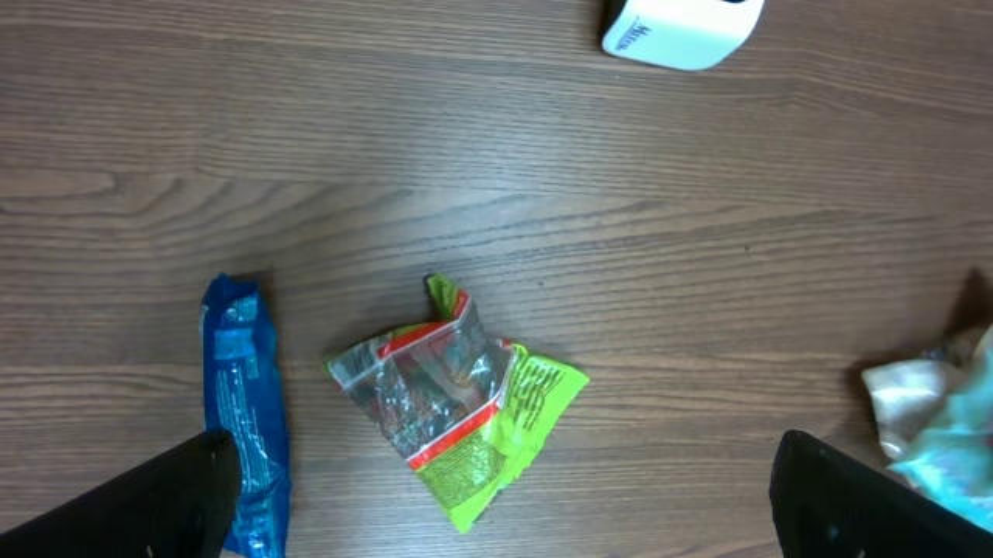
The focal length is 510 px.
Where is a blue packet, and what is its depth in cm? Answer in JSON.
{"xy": [242, 389], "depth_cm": 30.2}
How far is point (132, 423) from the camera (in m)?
0.33
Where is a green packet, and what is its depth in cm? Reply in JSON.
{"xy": [463, 397], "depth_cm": 32.4}
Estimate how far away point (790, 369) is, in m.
0.42
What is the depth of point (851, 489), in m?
0.07
